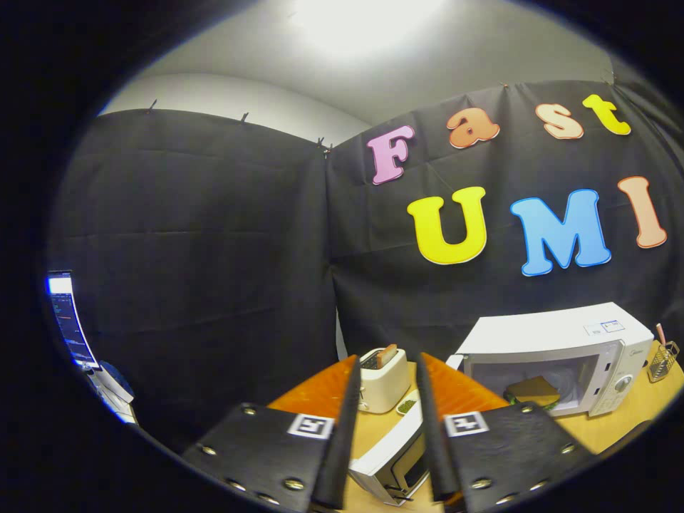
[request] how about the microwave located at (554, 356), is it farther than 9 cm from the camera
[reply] Yes.
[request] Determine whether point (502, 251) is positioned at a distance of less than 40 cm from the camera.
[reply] No.
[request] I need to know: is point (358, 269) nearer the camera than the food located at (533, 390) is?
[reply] No.
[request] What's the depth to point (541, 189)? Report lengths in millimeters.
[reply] I'd estimate 542 mm.
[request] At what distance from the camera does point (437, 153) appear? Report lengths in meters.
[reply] 0.846 m or so.
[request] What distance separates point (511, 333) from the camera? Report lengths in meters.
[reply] Close to 0.364 m.
